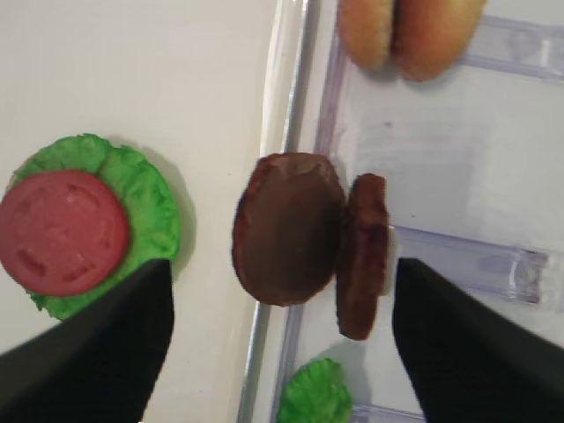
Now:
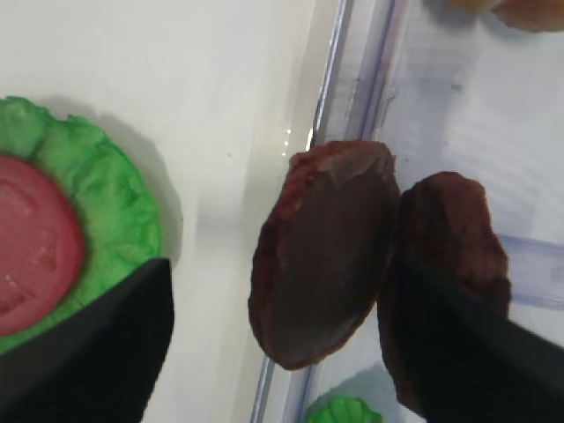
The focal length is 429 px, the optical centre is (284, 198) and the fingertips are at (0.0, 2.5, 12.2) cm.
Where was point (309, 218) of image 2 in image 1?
[267, 195]
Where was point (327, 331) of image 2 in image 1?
[291, 284]
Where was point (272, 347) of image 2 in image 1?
[247, 278]
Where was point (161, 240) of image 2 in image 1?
[181, 230]
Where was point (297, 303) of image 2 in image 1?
[263, 252]
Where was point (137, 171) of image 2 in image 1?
[165, 182]
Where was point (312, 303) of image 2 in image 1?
[275, 257]
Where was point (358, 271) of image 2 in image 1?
[311, 245]
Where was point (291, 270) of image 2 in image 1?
[256, 226]
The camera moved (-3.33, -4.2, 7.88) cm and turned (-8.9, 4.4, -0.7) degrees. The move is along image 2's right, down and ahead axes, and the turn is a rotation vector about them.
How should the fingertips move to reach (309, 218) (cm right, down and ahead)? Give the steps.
In image 1: (267, 195)
Lens distortion: small
Without the rotation = (267, 195) rotated by (8.9, -4.4, 0.7) degrees = (234, 127)
Parallax in y = 127 - 218 = -91 px
Pixels from centre = 127 - 198 = -71 px
Depth = (focal length · move down - pixels from centre · move ahead) / parallax = (429 · (-4.2) - (-71) · 7.88) / (-91) = (-1801.8 - (-559.48)) / (-91) = -1242.32 / (-91) = 13.7 cm
Right of the camera = (x - centre x) · depth / focal length = (309 - 284) · 13.7 / 429 = 0.8 cm
Down from the camera = (y - centre y) · depth / focal length = (218 - 198) · 13.7 / 429 = 0.6 cm
Offset = (right, down, depth) - fingertips = (0.8, 0.6, 13.7) - (0.0, 2.5, 12.2) = (0.8, -1.9, 1.5) cm
Would the fingertips close on that exact spot? no
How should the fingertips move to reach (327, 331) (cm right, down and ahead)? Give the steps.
In image 1: (291, 284)
Lens distortion: small
Without the rotation = (291, 284) rotated by (8.9, -4.4, 0.7) degrees = (258, 216)
Parallax in y = 216 - 331 = -115 px
Pixels from centre = 216 - 198 = 18 px
Depth = (focal length · move down - pixels from centre · move ahead) / parallax = (429 · (-4.2) - 18 · 7.88) / (-115) = (-1801.8 - 141.84) / (-115) = -1943.64 / (-115) = 16.9 cm
Right of the camera = (x - centre x) · depth / focal length = (327 - 284) · 16.9 / 429 = 1.7 cm
Down from the camera = (y - centre y) · depth / focal length = (331 - 198) · 16.9 / 429 = 5.2 cm
Offset = (right, down, depth) - fingertips = (1.7, 5.2, 16.9) - (0.0, 2.5, 12.2) = (1.7, 2.7, 4.7) cm
Would the fingertips close on that exact spot? no
